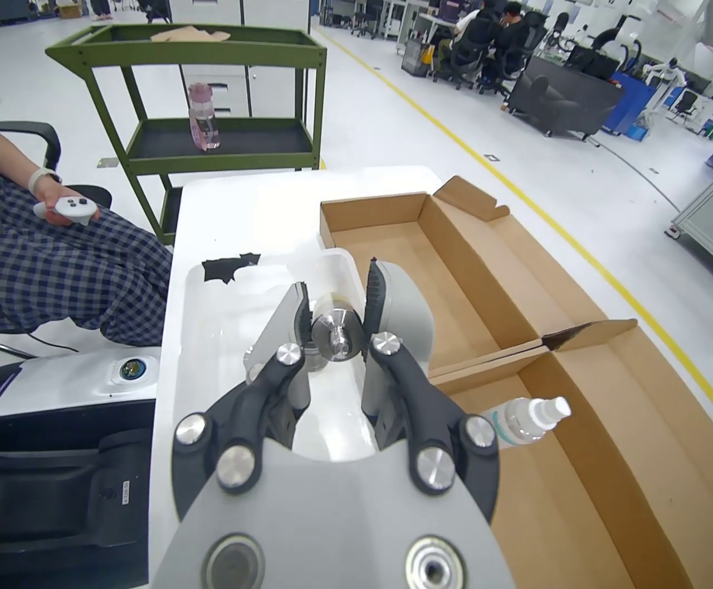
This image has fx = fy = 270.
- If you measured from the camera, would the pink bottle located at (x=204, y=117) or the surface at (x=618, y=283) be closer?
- Between the pink bottle located at (x=204, y=117) and the surface at (x=618, y=283), the one closer to the camera is the pink bottle located at (x=204, y=117).
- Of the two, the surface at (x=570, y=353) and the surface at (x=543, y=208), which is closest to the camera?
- Of the surface at (x=570, y=353) and the surface at (x=543, y=208), nearest the camera position is the surface at (x=570, y=353).
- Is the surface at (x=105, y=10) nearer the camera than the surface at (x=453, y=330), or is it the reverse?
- In the comparison between the surface at (x=105, y=10) and the surface at (x=453, y=330), the closer to the camera is the surface at (x=453, y=330).
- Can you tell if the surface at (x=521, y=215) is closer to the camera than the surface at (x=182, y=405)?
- no
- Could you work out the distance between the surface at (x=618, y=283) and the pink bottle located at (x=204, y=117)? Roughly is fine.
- Straight-line distance, the surface at (x=618, y=283) to the pink bottle located at (x=204, y=117): 223 cm.
